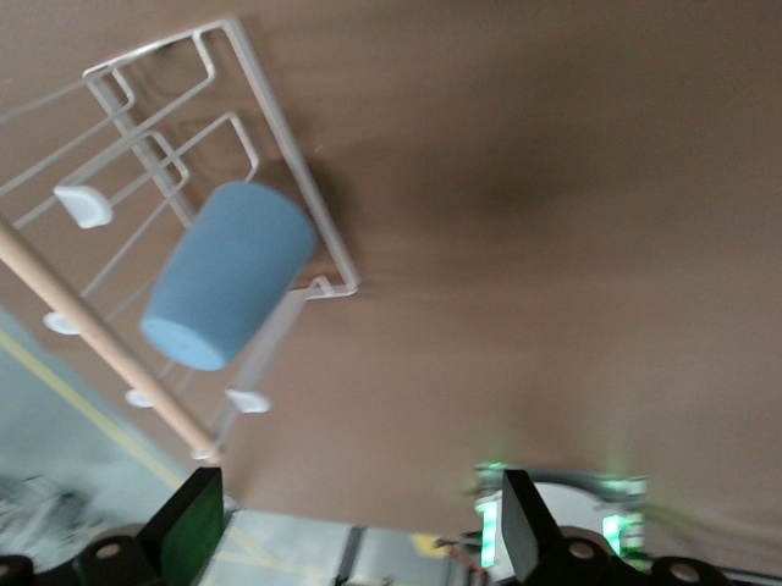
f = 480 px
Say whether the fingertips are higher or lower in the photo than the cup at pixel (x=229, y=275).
lower

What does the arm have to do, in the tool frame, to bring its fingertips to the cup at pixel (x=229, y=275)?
left 0.088 metres, up 0.065 metres and forward 0.122 metres

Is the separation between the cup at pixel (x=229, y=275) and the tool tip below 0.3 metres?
yes

